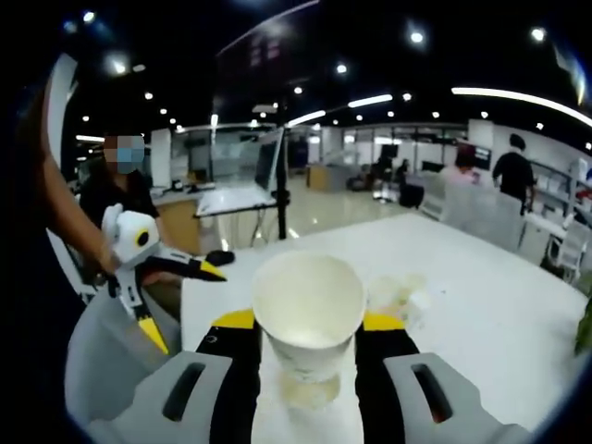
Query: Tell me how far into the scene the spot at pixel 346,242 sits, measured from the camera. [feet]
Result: Approximately 2.3 feet
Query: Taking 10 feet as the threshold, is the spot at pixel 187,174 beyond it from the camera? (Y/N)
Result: Y
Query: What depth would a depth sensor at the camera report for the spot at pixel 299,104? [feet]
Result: Approximately 15.8 feet
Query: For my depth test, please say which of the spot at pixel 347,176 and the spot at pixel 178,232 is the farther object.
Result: The spot at pixel 347,176
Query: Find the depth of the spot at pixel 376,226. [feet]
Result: Approximately 2.9 feet
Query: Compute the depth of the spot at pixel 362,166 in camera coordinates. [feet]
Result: Approximately 17.8 feet
